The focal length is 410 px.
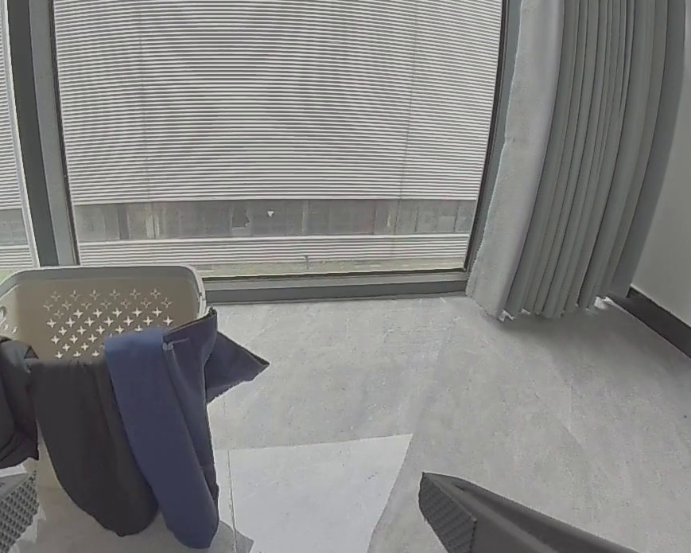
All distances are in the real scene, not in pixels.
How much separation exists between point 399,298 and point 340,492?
83.8cm

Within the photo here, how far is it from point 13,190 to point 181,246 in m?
0.57

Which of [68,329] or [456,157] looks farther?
[456,157]

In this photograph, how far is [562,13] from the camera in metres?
1.02

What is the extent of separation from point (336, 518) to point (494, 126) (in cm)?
131.1

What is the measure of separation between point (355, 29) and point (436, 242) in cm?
78.3

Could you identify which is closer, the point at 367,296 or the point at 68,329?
the point at 68,329

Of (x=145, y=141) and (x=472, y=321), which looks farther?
(x=472, y=321)

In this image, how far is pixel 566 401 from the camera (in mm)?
1063

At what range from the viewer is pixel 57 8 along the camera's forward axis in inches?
32.57

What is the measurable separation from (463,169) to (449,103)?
23.9 centimetres

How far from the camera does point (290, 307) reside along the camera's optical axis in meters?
1.32

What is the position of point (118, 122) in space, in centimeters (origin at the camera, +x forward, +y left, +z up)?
(102.4, 63.4, 45.6)

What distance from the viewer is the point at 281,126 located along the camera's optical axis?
1.20m

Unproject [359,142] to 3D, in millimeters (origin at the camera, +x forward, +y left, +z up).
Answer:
(1307, -56, 421)

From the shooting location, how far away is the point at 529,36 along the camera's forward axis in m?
1.09

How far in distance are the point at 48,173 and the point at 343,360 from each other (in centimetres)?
95.3

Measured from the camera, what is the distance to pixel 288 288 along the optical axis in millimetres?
1349

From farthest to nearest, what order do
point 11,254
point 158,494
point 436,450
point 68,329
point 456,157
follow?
point 456,157 > point 11,254 > point 436,450 > point 68,329 > point 158,494

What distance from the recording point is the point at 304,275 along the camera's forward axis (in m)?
1.43

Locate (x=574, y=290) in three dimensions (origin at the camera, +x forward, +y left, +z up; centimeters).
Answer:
(142.0, -79.7, -4.7)

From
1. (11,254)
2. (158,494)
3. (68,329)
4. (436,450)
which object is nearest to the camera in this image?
(158,494)

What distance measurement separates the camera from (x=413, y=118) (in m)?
1.33
